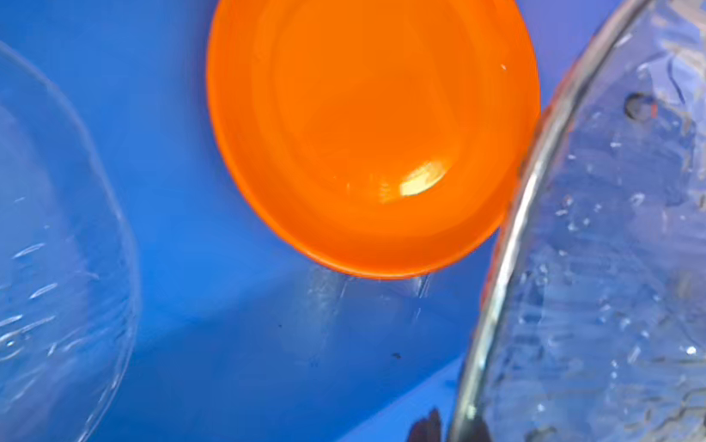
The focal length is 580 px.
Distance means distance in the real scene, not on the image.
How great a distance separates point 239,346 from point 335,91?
9.9 cm

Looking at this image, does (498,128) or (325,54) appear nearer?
(325,54)

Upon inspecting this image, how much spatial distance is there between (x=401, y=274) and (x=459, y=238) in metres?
0.03

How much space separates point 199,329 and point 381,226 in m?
0.08

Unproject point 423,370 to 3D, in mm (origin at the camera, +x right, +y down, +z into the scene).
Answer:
(34, 60, 270)

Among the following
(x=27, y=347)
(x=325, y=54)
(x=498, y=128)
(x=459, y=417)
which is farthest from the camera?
(x=498, y=128)

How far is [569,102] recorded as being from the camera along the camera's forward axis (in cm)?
8.9

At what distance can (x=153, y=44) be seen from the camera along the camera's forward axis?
22.6 centimetres

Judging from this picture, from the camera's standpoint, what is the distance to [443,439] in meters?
0.09

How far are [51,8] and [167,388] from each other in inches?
5.19

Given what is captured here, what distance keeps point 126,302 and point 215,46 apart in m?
0.09

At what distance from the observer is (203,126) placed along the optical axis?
0.23 m

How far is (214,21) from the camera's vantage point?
8.47 inches

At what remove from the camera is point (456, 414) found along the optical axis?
0.09 m

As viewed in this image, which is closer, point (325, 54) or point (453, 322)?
point (325, 54)

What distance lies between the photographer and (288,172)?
23.3cm

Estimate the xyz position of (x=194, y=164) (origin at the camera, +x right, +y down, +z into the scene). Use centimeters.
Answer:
(-5.8, -2.2, 23.3)

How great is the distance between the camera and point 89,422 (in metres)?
0.23

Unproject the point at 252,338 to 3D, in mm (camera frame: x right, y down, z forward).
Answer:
(-36, 40, 243)

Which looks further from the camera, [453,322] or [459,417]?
[453,322]

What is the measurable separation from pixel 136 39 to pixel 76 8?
21 mm

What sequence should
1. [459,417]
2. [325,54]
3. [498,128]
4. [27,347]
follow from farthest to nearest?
[498,128] → [325,54] → [27,347] → [459,417]

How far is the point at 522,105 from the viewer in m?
0.26
